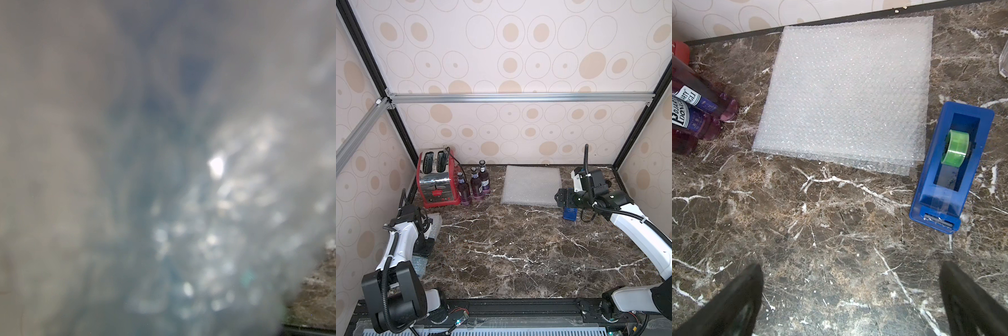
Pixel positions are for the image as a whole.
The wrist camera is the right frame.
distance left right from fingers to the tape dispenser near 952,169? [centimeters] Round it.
Right 12cm
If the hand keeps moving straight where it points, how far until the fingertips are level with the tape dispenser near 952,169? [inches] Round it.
6in
